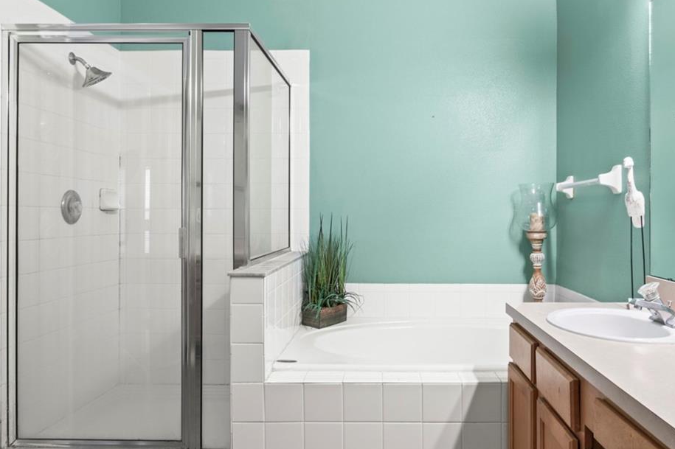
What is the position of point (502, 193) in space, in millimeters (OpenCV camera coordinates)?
(904, -169, 2968)

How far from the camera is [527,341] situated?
65.7 inches

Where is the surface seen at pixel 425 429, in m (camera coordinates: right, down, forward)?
(0.31, 0.72, 1.97)

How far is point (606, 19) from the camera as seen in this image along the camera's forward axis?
229cm

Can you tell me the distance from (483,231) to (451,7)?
1.23 meters

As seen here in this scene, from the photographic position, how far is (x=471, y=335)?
2.78m

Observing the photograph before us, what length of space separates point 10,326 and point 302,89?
68.2 inches

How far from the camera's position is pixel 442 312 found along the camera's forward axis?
3.01 metres

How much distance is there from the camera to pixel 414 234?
9.96 ft

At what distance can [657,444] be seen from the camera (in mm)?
891

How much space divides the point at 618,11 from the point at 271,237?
71.3 inches

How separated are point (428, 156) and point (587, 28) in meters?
1.00

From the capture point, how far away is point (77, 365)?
7.80 ft

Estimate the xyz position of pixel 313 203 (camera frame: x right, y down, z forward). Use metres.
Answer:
(-0.12, -0.12, 3.08)

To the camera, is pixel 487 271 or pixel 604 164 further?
pixel 487 271

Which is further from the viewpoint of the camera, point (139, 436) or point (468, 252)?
point (468, 252)

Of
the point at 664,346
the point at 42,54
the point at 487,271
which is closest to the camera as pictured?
the point at 664,346

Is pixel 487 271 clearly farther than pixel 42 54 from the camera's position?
Yes

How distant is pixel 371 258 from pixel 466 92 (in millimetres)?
1041

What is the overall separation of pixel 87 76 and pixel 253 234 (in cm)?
94

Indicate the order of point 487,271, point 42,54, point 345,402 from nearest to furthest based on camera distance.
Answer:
point 345,402 < point 42,54 < point 487,271

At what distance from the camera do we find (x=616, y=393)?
3.31 ft

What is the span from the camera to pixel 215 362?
2.25 m
